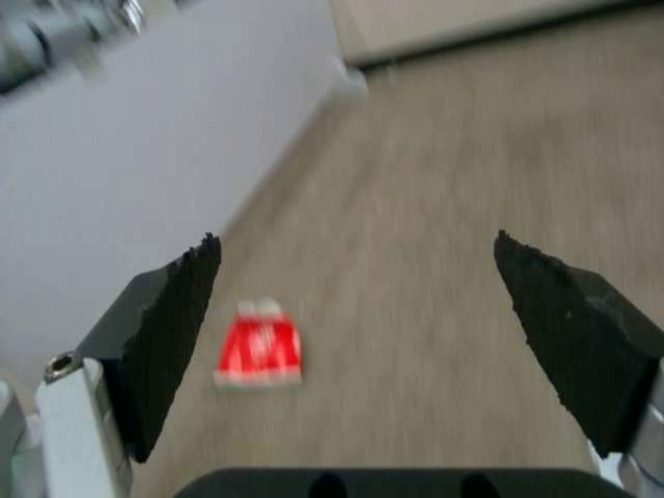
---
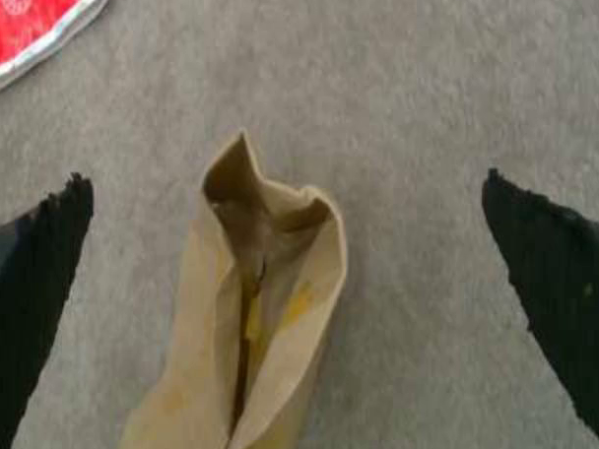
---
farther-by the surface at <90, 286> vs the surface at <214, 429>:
3.6 in.
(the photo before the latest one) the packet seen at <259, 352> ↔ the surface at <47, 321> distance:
15.3 in.
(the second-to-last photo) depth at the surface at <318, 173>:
39.5 in.
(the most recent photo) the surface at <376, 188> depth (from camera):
10.3 in.
